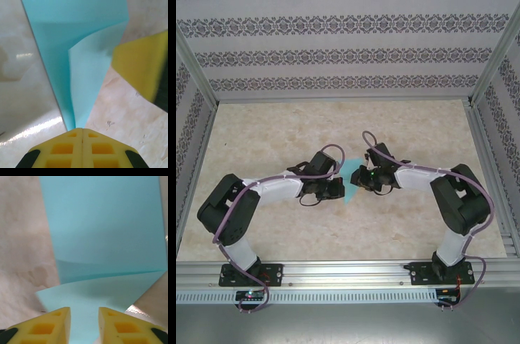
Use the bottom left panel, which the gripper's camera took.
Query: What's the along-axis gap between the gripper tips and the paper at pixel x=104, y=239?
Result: About 3.0cm.
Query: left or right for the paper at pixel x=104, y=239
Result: Right.
